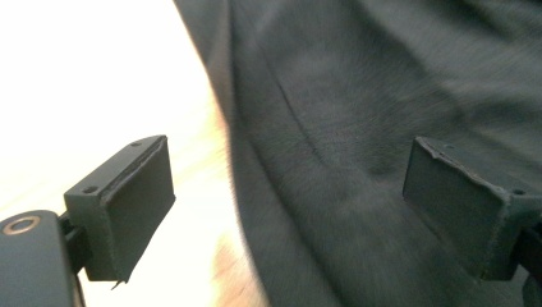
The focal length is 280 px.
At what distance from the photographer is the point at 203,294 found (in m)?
0.14

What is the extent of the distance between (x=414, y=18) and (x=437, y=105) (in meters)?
0.09

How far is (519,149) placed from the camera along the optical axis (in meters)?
0.17

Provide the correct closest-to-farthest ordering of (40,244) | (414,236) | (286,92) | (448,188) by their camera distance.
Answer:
(40,244), (448,188), (414,236), (286,92)

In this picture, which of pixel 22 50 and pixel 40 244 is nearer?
pixel 40 244

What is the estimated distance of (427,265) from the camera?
0.14 meters

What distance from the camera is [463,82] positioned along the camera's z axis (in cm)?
18.9

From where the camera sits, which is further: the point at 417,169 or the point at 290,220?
the point at 290,220

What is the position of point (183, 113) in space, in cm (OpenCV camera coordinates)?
(-6.0, -2.8, 18.9)

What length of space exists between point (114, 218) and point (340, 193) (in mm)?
119

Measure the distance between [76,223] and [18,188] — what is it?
0.15 m

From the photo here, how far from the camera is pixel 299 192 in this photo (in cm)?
15.9

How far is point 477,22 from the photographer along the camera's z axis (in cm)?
21.9

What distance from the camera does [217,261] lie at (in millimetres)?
143

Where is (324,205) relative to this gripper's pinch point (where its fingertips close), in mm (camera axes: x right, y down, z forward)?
(19, 27, 43)

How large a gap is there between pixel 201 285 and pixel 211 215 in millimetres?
36

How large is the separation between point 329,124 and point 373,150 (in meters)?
0.03

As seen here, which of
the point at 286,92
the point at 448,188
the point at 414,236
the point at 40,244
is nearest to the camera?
the point at 40,244

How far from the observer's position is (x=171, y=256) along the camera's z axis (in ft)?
0.48

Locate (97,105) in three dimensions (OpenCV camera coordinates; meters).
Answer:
(-0.123, -0.034, 0.196)

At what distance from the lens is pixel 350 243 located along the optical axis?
14.3 centimetres

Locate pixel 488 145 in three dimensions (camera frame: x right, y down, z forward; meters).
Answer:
(0.133, -0.005, 0.168)

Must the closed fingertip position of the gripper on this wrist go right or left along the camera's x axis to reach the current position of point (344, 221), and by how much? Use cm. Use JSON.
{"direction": "right", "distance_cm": 3.0}

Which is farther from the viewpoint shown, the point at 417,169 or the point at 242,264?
the point at 242,264

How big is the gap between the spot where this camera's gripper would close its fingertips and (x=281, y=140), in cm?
6.7

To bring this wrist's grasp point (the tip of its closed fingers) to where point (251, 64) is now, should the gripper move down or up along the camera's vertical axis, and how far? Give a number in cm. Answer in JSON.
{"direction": "up", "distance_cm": 6.9}

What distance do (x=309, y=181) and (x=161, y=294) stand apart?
97 mm
